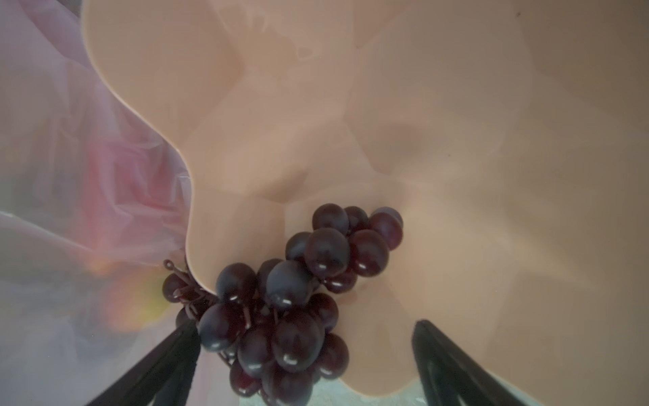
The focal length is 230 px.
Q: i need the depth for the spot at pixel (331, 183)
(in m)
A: 0.129 meters.
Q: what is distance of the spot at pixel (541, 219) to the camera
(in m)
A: 0.107 meters.
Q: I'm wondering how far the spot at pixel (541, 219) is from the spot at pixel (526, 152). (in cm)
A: 3.0 centimeters.
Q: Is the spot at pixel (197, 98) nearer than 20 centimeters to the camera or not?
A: Yes.
